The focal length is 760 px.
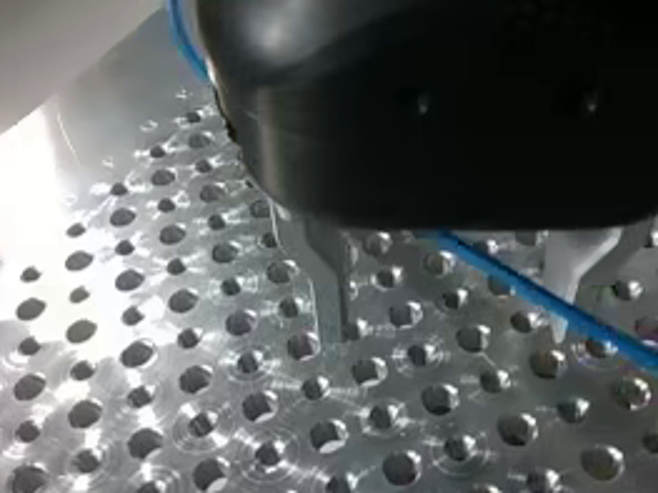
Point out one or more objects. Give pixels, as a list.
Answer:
- blue cable [656,366]

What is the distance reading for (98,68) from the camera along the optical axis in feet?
1.02

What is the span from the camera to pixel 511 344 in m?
0.19

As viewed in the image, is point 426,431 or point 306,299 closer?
point 426,431

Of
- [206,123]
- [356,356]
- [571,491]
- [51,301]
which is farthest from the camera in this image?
[206,123]

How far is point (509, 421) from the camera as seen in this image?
6.92 inches

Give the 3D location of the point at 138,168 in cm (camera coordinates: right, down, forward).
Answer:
(-6.3, -2.6, 26.5)

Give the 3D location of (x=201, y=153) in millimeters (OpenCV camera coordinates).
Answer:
(-43, -31, 264)

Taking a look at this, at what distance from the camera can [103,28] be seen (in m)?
0.34

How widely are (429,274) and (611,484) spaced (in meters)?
0.07

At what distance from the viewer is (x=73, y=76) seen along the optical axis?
0.32 meters

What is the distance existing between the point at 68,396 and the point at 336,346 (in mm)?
71

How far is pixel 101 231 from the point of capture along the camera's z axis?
9.68 inches

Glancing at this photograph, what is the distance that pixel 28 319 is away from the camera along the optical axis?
0.739 feet

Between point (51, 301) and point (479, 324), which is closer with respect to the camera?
point (479, 324)

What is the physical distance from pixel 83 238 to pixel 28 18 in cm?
16.0

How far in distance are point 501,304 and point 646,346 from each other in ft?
0.12

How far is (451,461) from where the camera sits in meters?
0.17
